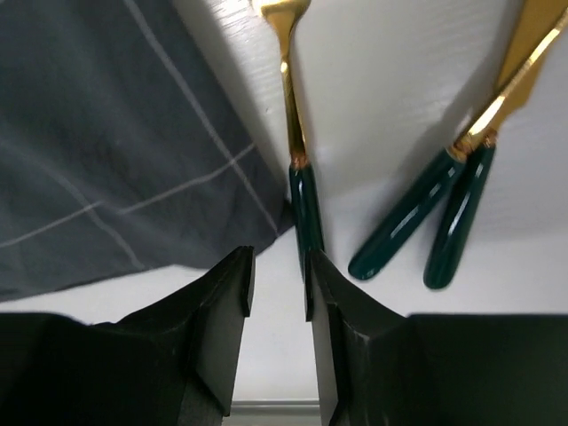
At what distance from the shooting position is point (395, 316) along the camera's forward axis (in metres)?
0.079

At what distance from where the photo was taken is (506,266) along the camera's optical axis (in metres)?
0.171

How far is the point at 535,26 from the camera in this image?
104mm

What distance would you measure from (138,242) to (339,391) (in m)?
0.156

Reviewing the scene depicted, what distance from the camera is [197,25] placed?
0.123 metres

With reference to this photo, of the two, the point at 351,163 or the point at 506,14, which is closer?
the point at 506,14

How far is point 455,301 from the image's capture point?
19.3 cm

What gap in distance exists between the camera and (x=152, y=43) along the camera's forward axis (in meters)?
0.116

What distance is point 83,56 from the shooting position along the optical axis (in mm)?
123

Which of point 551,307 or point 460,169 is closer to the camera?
point 460,169

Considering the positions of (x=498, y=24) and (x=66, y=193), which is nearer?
(x=498, y=24)

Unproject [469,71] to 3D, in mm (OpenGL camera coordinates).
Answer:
(61, 48, -119)

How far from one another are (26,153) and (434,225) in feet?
0.619

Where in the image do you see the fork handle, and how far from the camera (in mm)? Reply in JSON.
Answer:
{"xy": [306, 213], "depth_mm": 159}

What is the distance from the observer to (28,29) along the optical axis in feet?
0.400

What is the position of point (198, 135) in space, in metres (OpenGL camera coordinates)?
(-0.036, 0.029, -0.135)

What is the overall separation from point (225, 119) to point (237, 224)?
50 millimetres

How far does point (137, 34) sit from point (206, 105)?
0.031m
